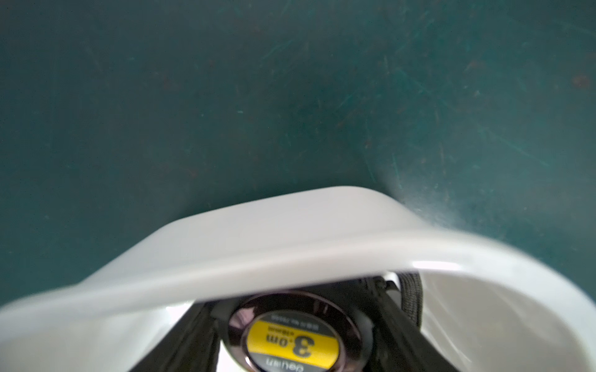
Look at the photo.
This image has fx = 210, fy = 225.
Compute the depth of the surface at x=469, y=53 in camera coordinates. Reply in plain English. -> 0.082 m or so.
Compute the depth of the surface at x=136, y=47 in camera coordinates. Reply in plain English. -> 0.085 m or so.
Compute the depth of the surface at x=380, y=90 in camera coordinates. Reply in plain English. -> 0.087 m or so.
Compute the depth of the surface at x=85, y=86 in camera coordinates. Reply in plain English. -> 0.090 m or so.
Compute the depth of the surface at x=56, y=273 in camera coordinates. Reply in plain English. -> 0.119 m or so.
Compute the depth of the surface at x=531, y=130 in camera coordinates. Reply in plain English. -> 0.089 m or so.
